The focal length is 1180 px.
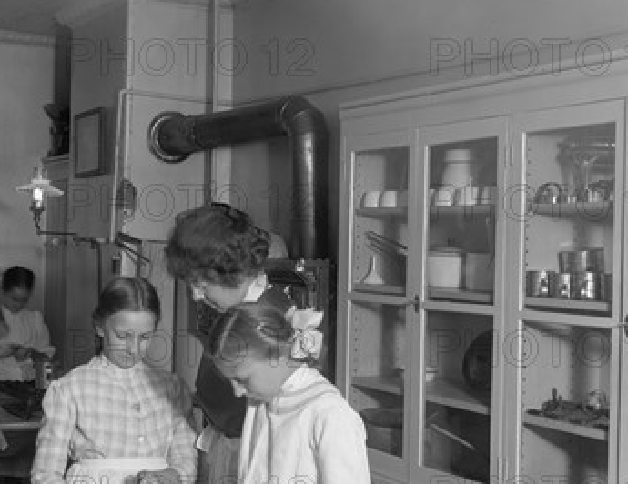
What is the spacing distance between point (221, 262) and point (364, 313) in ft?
5.50

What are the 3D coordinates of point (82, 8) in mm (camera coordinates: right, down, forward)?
(-1467, -1483, 7528)

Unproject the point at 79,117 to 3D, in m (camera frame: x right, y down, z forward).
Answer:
(-1.54, -0.82, 7.74)

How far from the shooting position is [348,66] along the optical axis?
592cm

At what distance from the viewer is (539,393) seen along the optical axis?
4076 mm

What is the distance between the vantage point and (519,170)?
4124mm

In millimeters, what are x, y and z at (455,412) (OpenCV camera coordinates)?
(531, 638, 4440)

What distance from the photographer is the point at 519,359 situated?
13.4 ft

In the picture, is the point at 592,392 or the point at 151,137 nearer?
the point at 592,392

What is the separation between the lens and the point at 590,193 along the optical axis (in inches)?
152

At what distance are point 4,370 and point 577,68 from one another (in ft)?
16.8

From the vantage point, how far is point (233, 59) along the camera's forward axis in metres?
7.09

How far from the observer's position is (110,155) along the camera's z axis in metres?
7.24

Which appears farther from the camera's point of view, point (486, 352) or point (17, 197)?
point (17, 197)

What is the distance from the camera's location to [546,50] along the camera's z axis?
4.69 metres

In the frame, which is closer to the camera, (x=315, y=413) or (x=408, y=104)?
(x=315, y=413)

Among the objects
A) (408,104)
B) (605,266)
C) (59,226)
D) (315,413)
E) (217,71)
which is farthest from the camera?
(59,226)

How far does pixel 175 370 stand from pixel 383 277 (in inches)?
100

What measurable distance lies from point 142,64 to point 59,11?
109cm

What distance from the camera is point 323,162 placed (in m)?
5.81

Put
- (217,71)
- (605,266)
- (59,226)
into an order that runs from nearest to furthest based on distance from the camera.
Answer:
(605,266) → (217,71) → (59,226)

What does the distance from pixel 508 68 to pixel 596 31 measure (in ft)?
1.60

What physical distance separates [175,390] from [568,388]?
4.28ft
